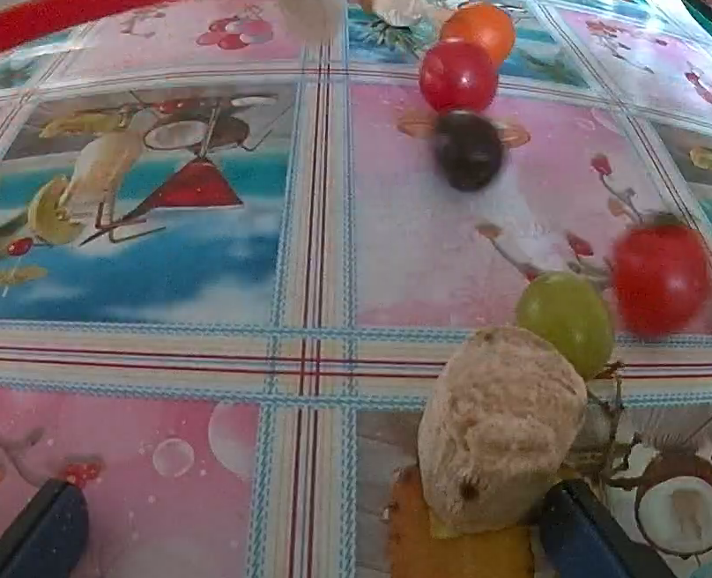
distant one of point (434, 237), point (535, 349) = point (434, 237)
distance between point (240, 65) and point (535, 349) (centimeters) = 18.7
Euclidean distance point (434, 237) to point (481, 10) (centimeters) = 12.5
distance from camera to point (18, 73) (centimeters) = 23.2
